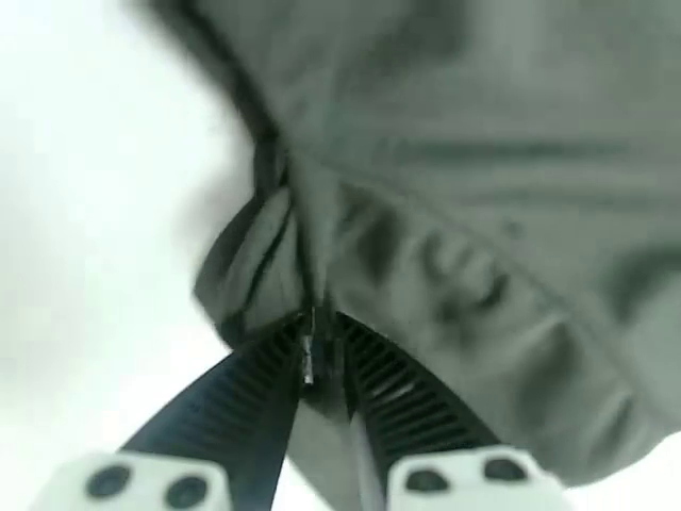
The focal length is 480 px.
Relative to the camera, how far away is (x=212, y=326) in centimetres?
13.9

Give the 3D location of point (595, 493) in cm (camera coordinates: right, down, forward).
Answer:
(8.2, 8.0, 16.2)

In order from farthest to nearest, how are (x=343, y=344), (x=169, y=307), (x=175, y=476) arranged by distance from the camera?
(x=169, y=307) → (x=343, y=344) → (x=175, y=476)

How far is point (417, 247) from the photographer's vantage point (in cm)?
13.1

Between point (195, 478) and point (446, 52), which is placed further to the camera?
point (446, 52)

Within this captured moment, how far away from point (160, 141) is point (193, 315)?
49 mm

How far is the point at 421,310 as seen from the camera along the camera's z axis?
135mm

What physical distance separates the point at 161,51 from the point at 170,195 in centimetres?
3.6

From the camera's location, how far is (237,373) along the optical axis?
10.2cm

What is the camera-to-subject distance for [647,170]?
0.133 meters

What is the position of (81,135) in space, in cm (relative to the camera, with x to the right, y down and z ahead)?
(-7.0, -3.1, 12.5)

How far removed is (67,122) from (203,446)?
9.2 centimetres

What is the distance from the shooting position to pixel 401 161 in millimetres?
128

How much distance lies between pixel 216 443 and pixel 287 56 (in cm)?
9.1

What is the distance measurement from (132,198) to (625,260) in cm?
13.9

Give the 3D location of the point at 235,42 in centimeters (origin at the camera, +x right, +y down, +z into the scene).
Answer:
(-2.9, -5.3, 11.8)

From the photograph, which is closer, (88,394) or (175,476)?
(175,476)

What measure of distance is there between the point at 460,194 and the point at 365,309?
41 millimetres

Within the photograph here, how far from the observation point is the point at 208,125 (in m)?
0.126

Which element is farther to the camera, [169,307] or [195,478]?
[169,307]

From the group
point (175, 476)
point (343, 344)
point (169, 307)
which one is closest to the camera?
point (175, 476)

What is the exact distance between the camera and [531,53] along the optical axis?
12.3cm

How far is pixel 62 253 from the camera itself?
133 millimetres
